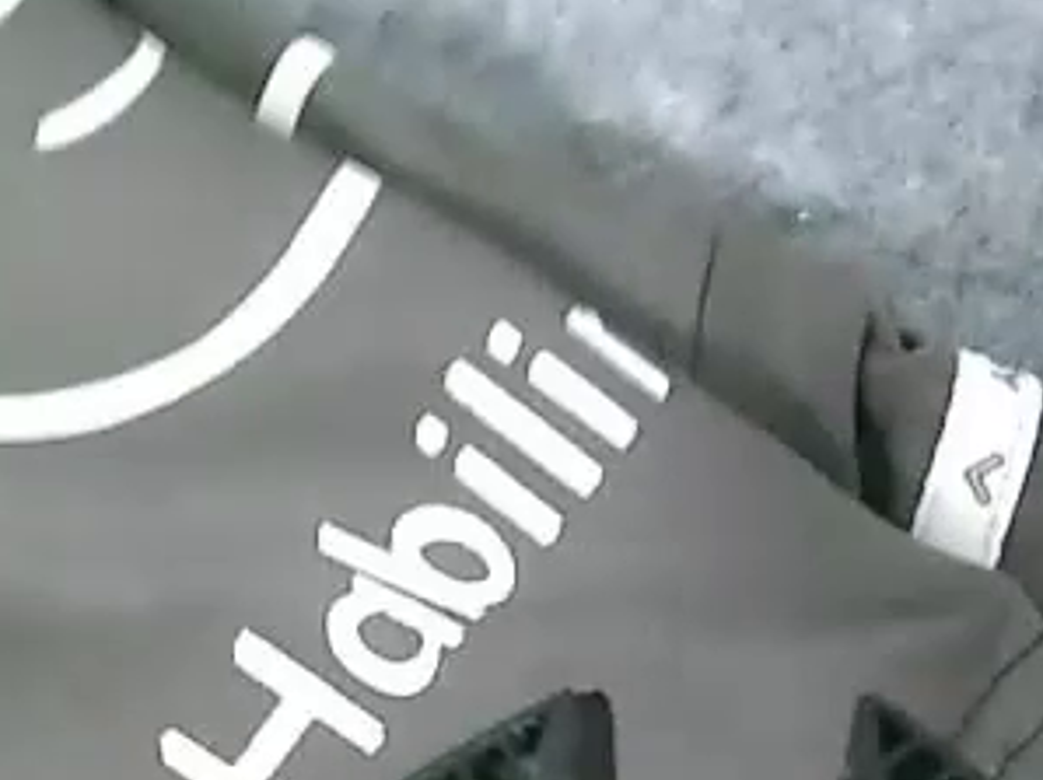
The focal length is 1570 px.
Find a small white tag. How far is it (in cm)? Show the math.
Pixel: (981, 459)
Edge pixels: (954, 555), (1006, 370)
Apparent size = sqrt((1006 - 954)^2 + (555 - 370)^2) = 192 px
True size: about 2.1 cm
Distance = focal length * true size / apparent size = 1570 * 2.1 / 192 = 17.2 cm
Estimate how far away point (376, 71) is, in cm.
17.9
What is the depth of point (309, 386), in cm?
16.5
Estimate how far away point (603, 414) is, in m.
0.165
